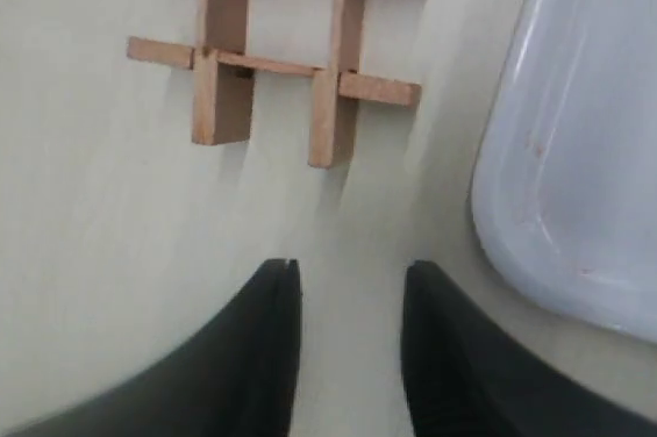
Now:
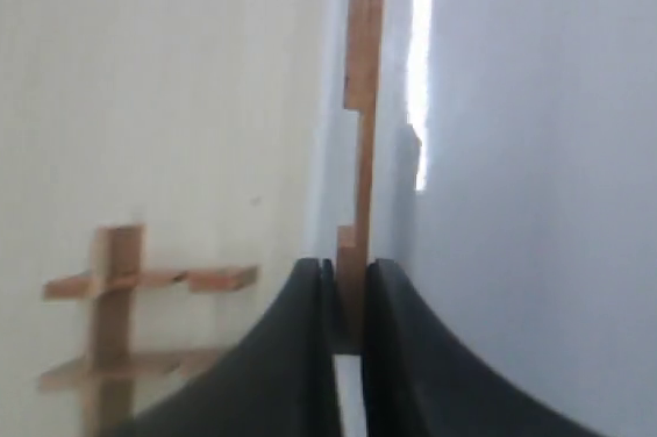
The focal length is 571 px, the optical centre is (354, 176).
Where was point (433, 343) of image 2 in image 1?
on the gripper
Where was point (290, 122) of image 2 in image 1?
out of view
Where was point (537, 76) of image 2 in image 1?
out of view
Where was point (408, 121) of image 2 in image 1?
out of view
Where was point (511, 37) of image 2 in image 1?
out of view
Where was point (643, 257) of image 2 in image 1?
out of view
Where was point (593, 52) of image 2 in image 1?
out of view
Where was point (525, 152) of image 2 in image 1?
out of view
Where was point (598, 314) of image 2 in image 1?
out of view
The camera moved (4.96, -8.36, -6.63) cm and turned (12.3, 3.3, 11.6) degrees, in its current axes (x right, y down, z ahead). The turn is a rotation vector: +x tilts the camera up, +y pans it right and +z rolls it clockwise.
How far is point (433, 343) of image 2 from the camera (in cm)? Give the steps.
In image 1: it moves with the camera, so can't triangulate
Depth ≈ 8.2 cm
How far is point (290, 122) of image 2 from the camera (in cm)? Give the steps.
In image 1: out of view, so can't triangulate
Depth ≈ 23.1 cm
